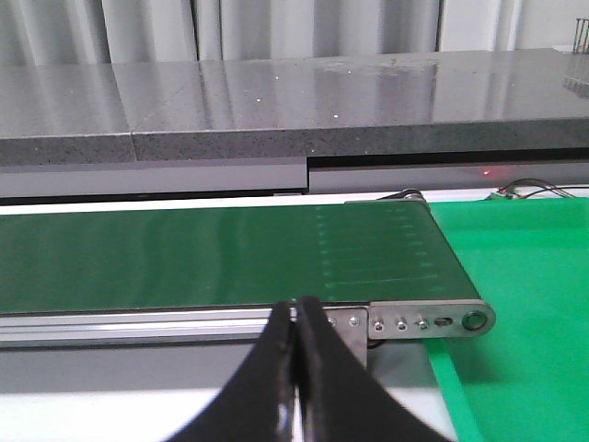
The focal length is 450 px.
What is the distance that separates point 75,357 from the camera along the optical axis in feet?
1.19

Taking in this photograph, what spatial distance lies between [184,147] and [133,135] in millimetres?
64

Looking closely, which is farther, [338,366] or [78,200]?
[78,200]

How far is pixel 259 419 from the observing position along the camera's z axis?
6.6cm

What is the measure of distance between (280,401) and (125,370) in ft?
1.04

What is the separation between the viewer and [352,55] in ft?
3.85

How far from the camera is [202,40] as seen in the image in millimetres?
1160

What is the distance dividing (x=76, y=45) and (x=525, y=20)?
3.652ft

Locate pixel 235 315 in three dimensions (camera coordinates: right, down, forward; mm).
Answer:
(-37, 69, 297)

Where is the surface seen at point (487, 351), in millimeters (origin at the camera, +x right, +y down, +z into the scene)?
(146, 105, 341)

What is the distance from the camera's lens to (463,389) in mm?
280

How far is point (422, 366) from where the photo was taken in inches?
13.21

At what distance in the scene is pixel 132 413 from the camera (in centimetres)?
31.1

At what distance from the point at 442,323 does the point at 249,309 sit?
0.12 m

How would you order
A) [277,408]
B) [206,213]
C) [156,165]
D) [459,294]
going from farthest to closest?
[156,165] → [206,213] → [459,294] → [277,408]

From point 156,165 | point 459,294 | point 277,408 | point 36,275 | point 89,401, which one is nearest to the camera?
point 277,408

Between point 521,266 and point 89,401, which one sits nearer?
point 89,401

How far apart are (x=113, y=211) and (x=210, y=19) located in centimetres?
84.7

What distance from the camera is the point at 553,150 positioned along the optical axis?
0.59 meters

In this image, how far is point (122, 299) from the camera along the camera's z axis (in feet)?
1.02

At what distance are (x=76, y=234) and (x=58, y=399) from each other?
0.448ft

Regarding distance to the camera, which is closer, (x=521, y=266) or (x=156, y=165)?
(x=521, y=266)

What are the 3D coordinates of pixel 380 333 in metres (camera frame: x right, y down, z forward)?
(0.058, 0.081, 0.297)
